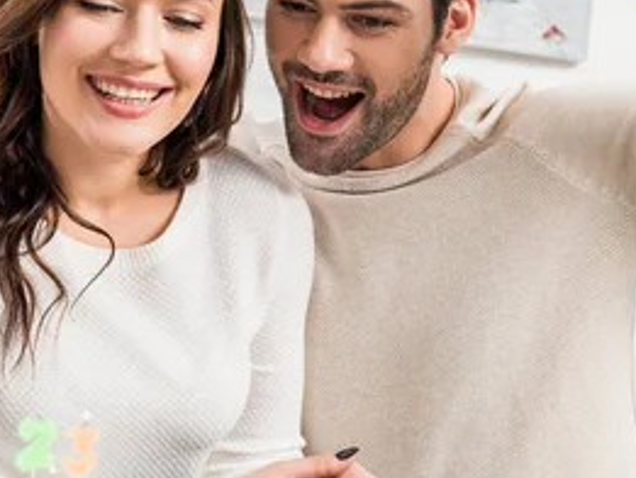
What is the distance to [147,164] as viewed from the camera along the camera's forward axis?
2.04 m

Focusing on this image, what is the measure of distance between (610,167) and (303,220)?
343mm

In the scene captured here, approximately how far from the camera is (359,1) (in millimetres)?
2107

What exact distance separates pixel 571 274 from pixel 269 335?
346mm

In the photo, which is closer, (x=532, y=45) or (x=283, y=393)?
(x=283, y=393)

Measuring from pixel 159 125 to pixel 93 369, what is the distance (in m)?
0.24

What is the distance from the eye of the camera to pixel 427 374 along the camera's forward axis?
2.07 metres

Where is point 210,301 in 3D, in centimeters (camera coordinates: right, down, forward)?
(-11, 6, 197)

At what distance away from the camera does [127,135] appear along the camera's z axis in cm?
190

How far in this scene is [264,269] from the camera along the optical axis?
2034 mm

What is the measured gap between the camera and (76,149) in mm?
1996

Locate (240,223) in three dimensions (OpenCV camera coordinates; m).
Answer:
(-0.08, -0.02, 2.05)

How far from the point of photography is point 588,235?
2.14m

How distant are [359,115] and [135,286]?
33 centimetres

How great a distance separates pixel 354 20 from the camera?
2.13 m

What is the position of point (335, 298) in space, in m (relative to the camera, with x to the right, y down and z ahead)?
(0.02, 0.06, 2.11)

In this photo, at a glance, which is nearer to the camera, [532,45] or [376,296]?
[376,296]

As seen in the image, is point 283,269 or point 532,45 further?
point 532,45

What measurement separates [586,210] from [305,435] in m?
0.39

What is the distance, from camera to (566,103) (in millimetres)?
2174

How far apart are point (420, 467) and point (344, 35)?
0.46 meters
